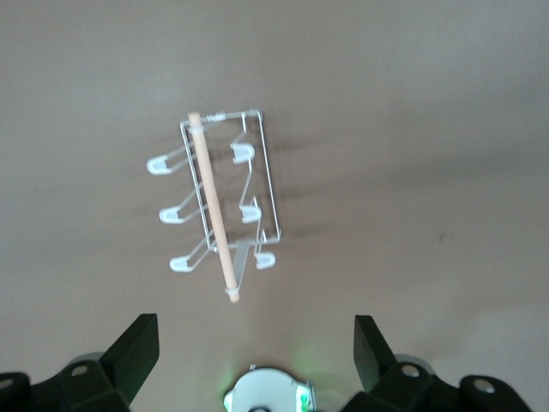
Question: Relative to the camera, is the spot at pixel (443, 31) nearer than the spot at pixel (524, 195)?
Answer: yep

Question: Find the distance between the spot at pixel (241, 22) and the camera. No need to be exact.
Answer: 500 mm

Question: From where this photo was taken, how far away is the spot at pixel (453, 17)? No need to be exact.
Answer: 494 mm

